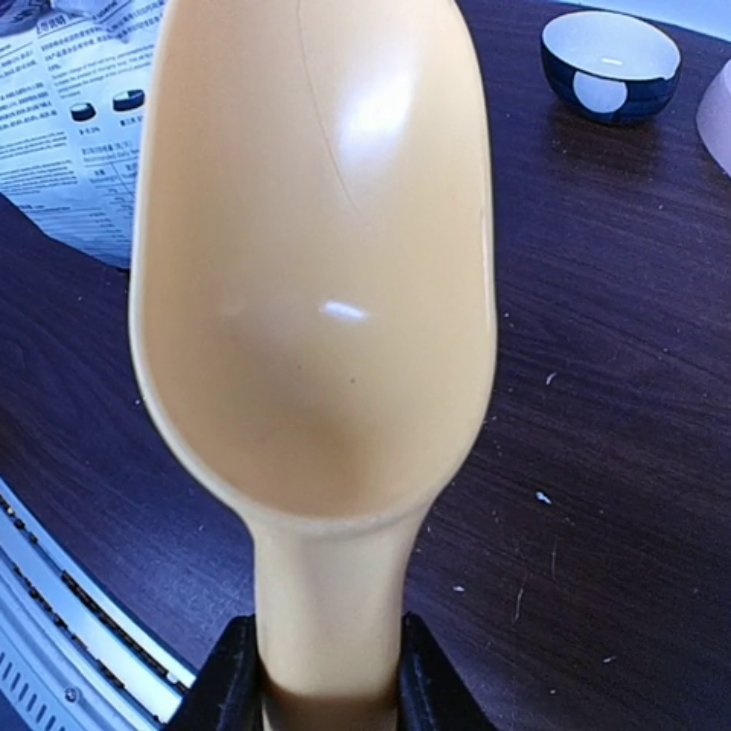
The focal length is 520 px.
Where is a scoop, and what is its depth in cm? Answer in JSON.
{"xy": [314, 293], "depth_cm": 9.1}
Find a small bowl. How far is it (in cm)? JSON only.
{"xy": [611, 92], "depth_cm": 29.2}
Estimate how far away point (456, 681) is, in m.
0.066
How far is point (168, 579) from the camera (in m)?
0.289
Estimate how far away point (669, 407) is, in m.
0.244
